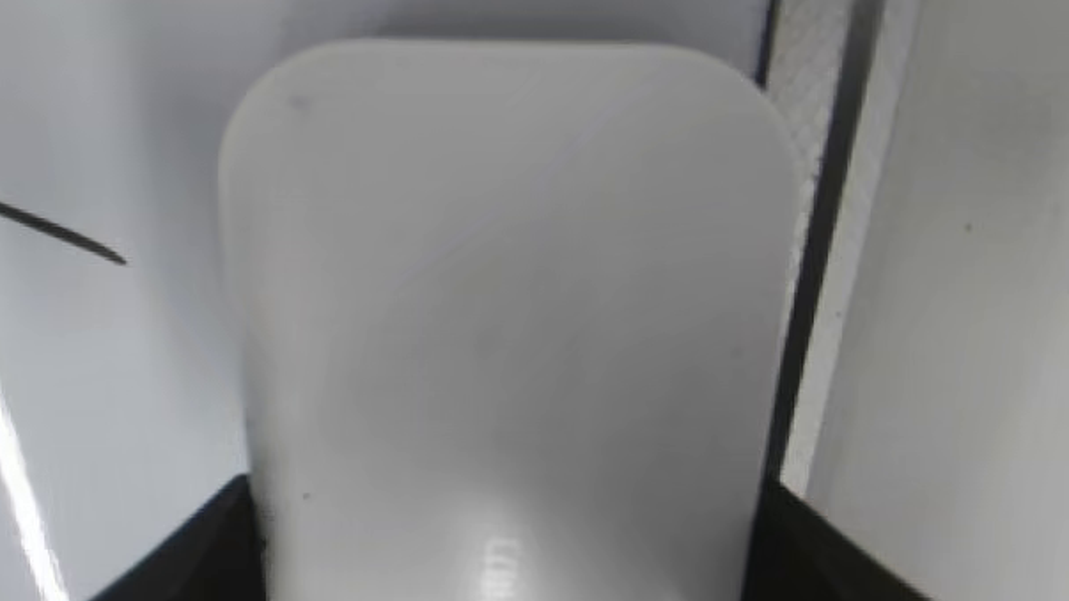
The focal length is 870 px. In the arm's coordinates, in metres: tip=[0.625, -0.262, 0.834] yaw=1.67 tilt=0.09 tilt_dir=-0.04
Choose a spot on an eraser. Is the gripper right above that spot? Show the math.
Eraser: at (502, 309)
Where the gripper would land: (497, 529)
Error right in the image ~ 0.001 m
Error up in the image ~ 0.037 m
Image right, in the arm's axes = (cos(yaw), sin(yaw)) = (cos(1.67), sin(1.67)) = (-0.099, 0.995)
Image up, in the arm's axes = (-sin(yaw), cos(yaw)) = (-0.995, -0.099)
Move = error right * image right + error up * image up = 0.001 * (-0.099, 0.995) + 0.037 * (-0.995, -0.099) = (-0.037, -0.003) m
New position = tip + move = (0.625, -0.262) + (-0.037, -0.003) = (0.588, -0.265) m
Length of the move = sqrt((-0.037)**2 + (-0.003)**2) = 0.037 m
Lined up (within 0.02 m)? 0.037 >= 0.02, so no
